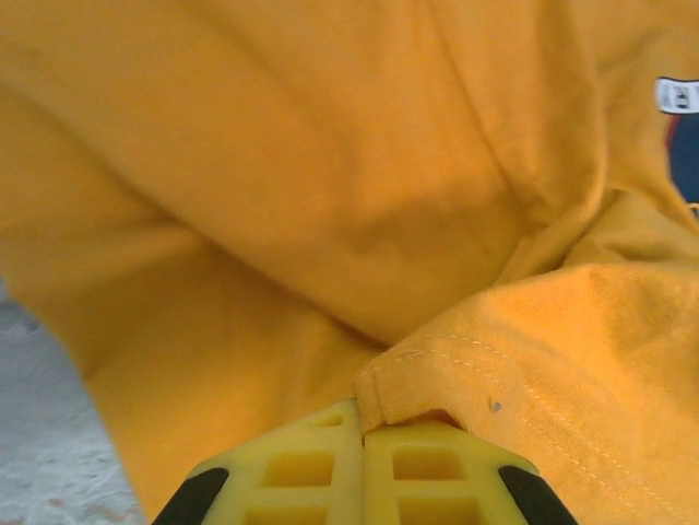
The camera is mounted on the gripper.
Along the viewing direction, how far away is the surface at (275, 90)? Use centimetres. About 17.0cm
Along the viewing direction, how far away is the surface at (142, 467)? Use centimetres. About 15.7cm
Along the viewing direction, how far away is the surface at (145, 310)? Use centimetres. About 16.0cm
